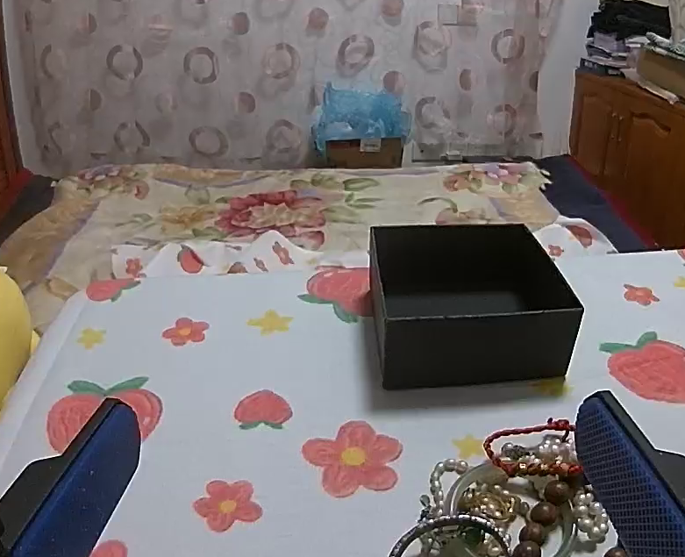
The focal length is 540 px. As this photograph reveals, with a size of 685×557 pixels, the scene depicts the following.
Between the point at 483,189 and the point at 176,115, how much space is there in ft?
4.36

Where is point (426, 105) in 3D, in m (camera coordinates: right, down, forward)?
(0.353, -0.726, 2.175)

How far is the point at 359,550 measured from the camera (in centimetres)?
24.2

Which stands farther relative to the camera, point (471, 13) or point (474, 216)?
point (471, 13)

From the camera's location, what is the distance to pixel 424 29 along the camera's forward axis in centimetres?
202.8

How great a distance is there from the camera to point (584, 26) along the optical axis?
6.731ft

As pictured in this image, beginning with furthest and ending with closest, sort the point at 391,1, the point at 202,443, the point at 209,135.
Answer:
the point at 209,135, the point at 391,1, the point at 202,443

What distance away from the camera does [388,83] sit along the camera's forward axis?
2135 millimetres

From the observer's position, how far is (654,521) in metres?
0.07

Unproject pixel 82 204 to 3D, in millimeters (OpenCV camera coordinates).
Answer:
(-637, -172, 1202)

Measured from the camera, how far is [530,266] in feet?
1.33

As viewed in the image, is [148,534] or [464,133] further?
[464,133]

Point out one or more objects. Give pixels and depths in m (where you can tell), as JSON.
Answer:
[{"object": "empty open black box", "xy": [474, 306]}, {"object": "floral bedspread", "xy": [289, 201], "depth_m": 1.345}]

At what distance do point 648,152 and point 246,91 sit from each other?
1592mm

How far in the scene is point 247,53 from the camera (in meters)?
2.00

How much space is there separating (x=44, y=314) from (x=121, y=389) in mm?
571

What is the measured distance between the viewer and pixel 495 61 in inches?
81.94

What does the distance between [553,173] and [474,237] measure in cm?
122.7
